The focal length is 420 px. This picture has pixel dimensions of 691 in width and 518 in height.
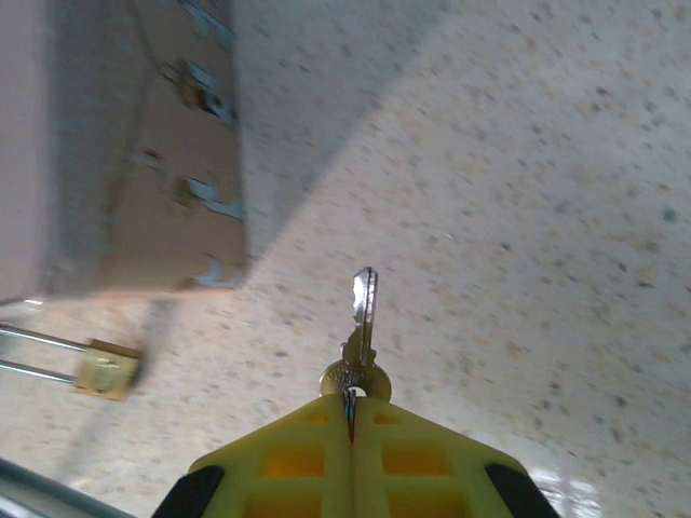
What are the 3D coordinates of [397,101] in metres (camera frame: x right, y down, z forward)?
(0.020, -0.063, 0.165)

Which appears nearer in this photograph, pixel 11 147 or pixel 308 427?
pixel 308 427

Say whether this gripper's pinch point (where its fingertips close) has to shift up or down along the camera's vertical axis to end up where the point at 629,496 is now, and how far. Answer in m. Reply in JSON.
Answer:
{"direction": "down", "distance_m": 0.035}

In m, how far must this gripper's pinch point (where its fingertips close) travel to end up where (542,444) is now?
0.080

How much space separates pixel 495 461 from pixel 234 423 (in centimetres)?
15.8

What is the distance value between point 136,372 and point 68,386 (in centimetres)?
6.7

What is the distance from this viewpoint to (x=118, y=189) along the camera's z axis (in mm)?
138

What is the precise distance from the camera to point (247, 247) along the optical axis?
0.644 ft

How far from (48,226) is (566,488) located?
176 millimetres

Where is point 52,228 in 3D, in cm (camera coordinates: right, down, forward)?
(-8.5, -1.0, 12.1)

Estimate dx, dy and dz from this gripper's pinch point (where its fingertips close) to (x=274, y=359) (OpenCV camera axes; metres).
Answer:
(-0.033, 0.008, 0.094)

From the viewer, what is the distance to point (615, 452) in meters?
0.127

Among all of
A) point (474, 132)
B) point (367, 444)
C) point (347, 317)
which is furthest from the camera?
point (347, 317)

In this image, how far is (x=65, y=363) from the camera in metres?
0.260

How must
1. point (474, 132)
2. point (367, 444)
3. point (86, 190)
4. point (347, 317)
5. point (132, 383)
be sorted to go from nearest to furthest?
point (367, 444), point (86, 190), point (474, 132), point (347, 317), point (132, 383)

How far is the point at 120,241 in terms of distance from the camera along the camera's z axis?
0.449 ft

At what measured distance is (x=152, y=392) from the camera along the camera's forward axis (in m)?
0.222

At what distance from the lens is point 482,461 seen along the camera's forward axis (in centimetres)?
6.4

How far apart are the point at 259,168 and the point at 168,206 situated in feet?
0.168

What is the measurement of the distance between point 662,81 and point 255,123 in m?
0.156

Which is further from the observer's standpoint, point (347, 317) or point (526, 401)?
point (347, 317)

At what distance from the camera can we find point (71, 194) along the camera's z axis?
0.410 feet

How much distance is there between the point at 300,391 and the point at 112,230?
9.7 centimetres

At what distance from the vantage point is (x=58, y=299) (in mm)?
124

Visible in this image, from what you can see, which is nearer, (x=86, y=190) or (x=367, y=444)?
(x=367, y=444)

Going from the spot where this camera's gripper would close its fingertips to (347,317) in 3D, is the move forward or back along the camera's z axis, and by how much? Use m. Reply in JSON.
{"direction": "forward", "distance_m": 0.078}

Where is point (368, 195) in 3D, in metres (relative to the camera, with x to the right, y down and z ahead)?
(0.009, -0.027, 0.169)
